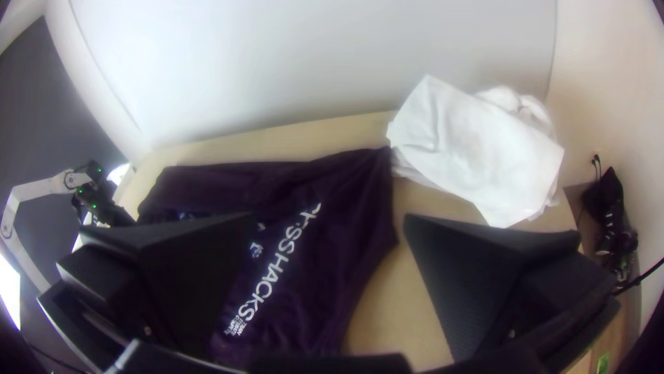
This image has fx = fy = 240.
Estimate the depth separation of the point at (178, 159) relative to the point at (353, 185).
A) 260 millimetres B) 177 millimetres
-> A
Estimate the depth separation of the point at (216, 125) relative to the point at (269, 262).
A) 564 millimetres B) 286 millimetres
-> A
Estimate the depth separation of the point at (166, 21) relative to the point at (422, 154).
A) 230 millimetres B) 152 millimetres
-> A
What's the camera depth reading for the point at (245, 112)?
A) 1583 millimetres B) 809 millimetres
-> B
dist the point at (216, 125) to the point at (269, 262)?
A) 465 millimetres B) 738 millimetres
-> B
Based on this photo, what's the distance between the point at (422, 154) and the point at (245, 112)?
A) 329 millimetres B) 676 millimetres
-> B
